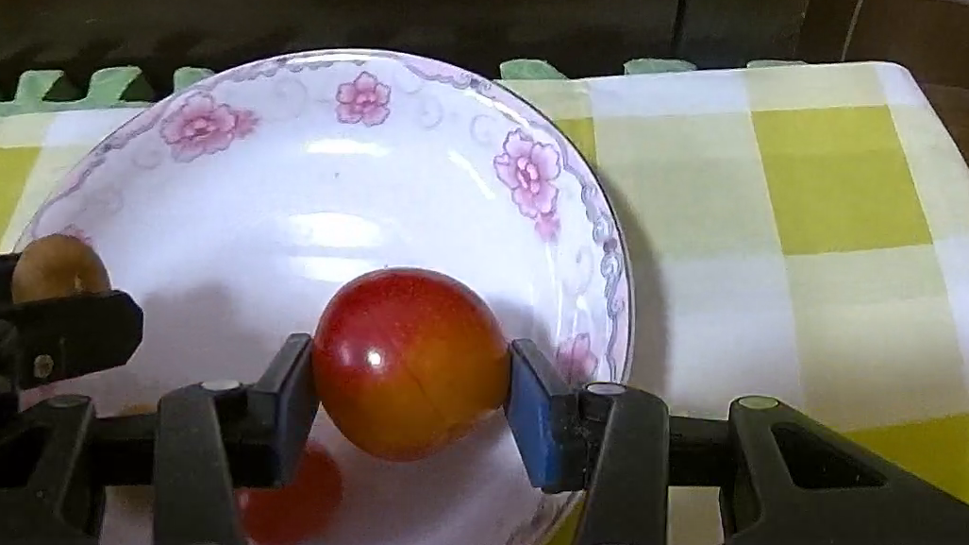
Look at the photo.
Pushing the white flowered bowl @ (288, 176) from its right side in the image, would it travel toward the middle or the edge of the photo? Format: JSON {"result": "the edge"}
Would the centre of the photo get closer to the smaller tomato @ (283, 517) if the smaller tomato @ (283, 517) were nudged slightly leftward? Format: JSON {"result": "no"}
